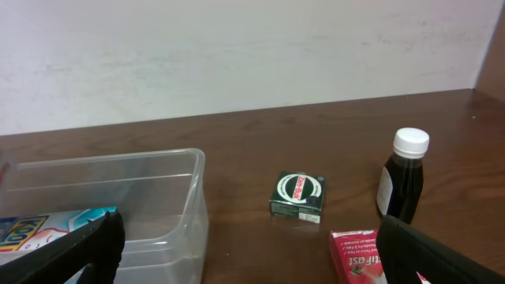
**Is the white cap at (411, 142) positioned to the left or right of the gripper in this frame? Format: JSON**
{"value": "right"}

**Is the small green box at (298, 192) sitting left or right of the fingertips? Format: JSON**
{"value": "right"}

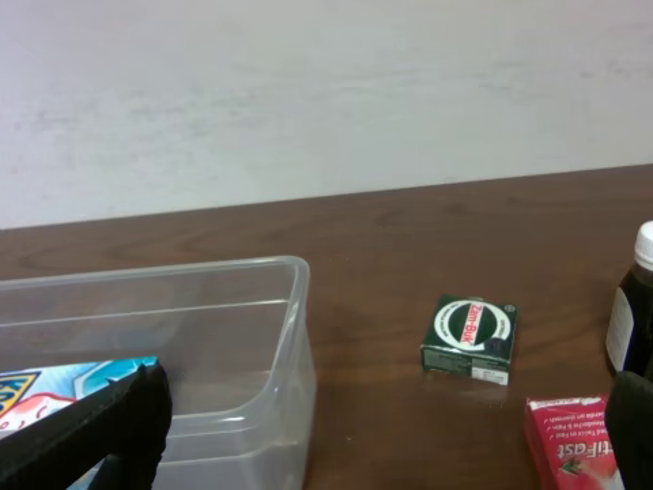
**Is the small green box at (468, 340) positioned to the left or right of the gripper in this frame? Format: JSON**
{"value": "right"}

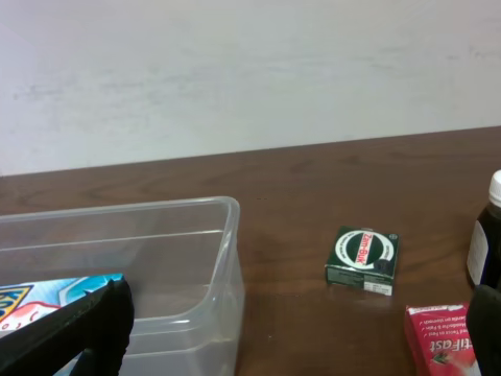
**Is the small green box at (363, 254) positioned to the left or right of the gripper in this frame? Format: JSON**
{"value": "right"}

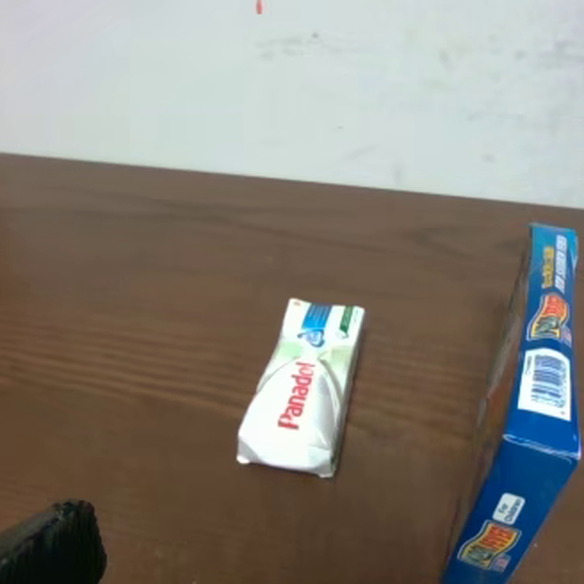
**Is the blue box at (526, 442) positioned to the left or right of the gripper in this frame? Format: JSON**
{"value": "right"}

